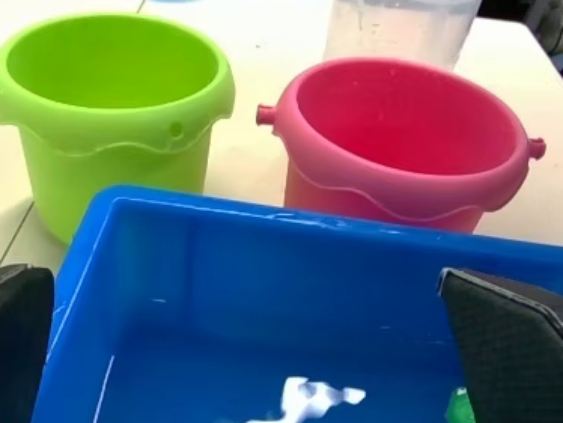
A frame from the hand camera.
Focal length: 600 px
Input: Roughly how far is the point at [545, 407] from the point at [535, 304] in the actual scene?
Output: Straight line: 1.3 centimeters.
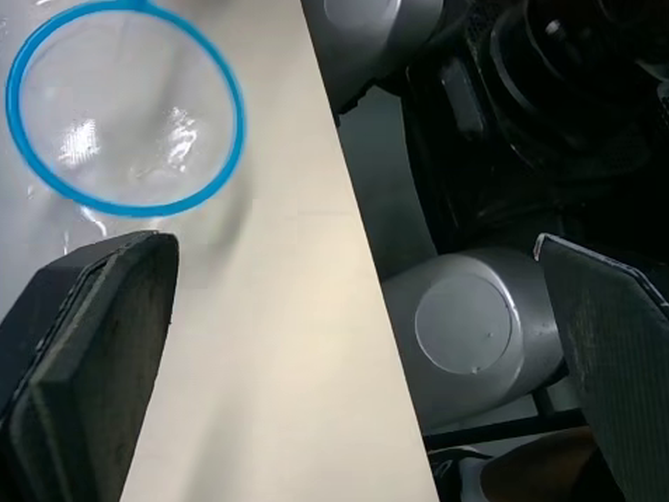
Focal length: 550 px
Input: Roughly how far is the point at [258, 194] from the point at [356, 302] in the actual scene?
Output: Straight line: 6.1 centimeters.
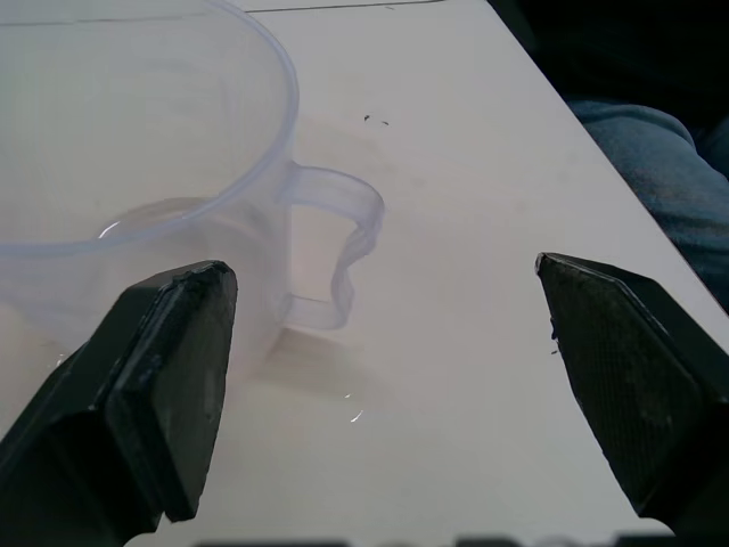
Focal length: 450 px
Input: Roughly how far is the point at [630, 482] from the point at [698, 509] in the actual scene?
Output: Straight line: 1.1 centimeters.
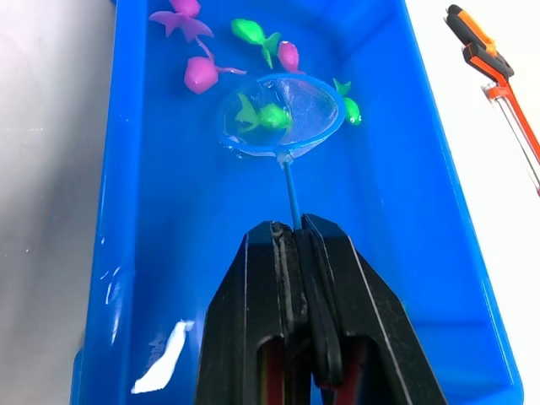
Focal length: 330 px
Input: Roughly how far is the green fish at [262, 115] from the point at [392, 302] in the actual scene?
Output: Straight line: 14.6 centimeters.
